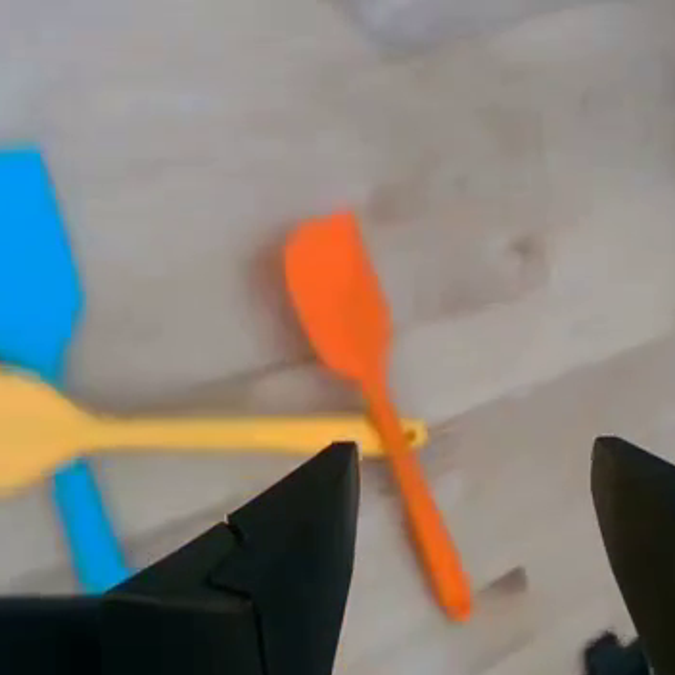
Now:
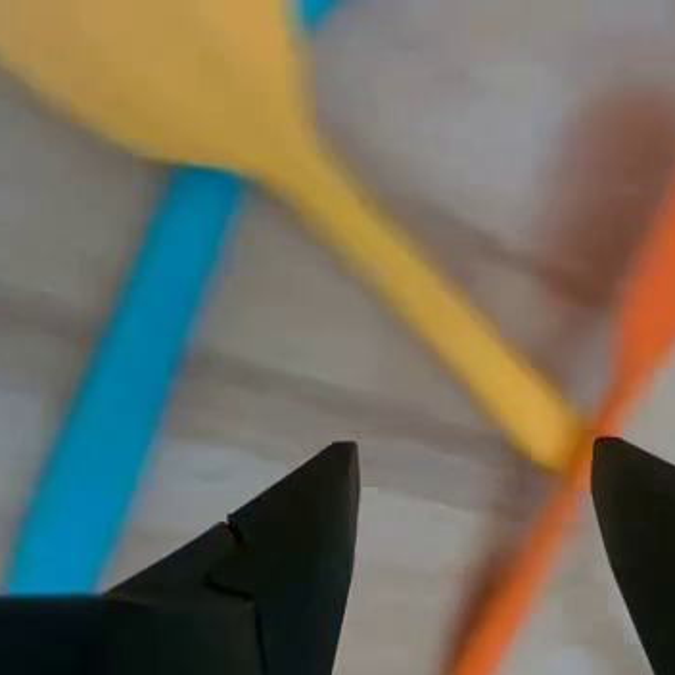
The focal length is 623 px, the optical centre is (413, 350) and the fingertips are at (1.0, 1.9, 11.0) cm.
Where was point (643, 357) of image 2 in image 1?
[364, 365]
